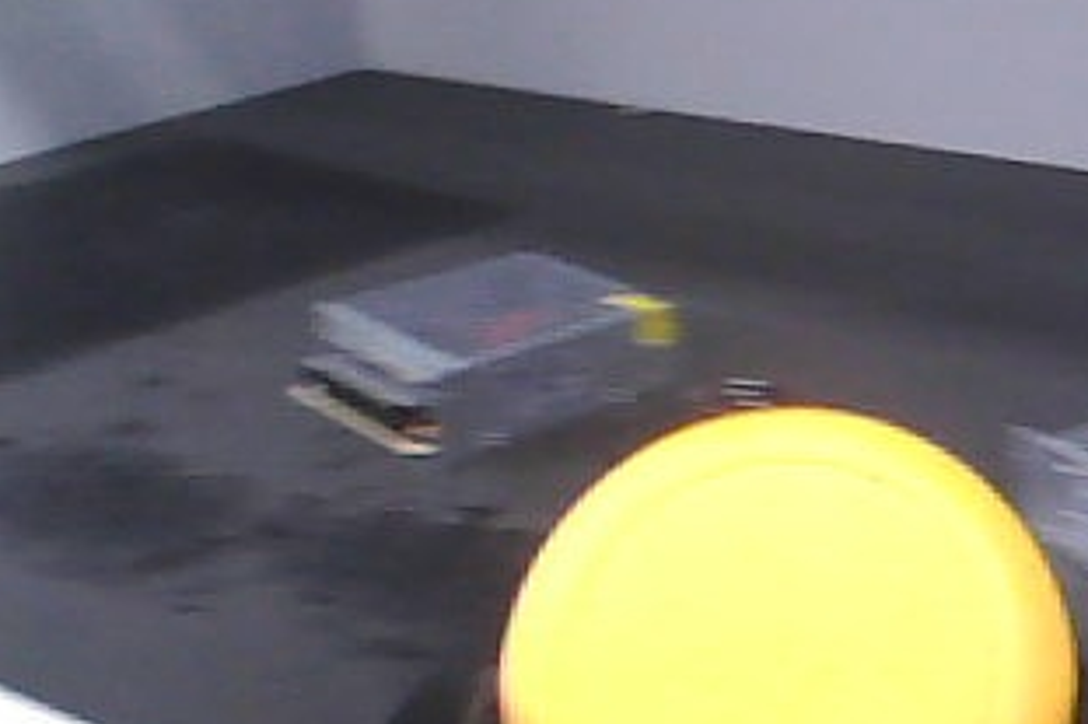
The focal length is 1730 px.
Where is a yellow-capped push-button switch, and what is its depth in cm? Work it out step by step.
Position in the image: (795, 676)
Edge pixels: (505, 701), (1072, 701)
Size in pixels = 1072 - 505 = 567 px
Actual size: about 3.7 cm
Depth = focal length * actual size / size in pixels = 1730 * 3.7 / 567 = 11.3 cm
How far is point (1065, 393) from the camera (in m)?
0.73
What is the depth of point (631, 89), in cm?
121.2
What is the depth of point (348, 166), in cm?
106.2
